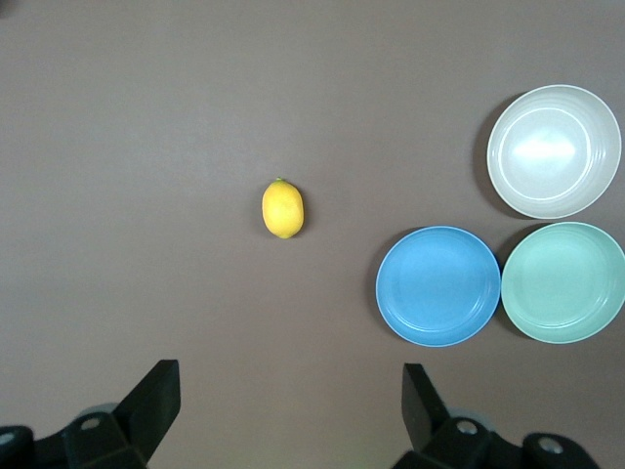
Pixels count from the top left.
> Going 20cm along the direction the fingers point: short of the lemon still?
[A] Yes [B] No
[A] Yes
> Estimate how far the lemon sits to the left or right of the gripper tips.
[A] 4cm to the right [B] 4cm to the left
[B] 4cm to the left
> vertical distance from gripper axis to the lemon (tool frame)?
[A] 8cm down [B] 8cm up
[B] 8cm up
